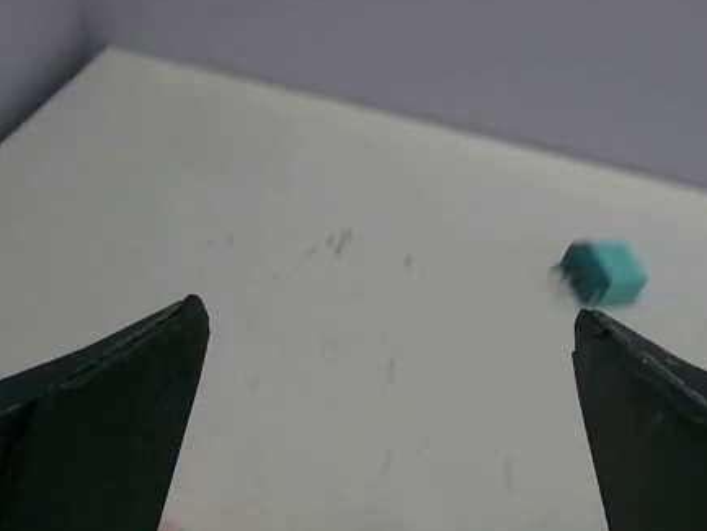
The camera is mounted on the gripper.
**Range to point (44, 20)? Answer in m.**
Point (44, 20) sits about 0.509 m away.

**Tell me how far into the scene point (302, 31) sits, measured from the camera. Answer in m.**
0.527 m, roughly.

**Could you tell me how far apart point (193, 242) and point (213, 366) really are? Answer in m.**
I'd say 0.098 m.

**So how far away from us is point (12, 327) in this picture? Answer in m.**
The depth is 0.361 m.

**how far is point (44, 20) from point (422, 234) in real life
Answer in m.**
It comes to 0.337 m.

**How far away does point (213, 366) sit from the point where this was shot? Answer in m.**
It's roughly 0.360 m from the lens.

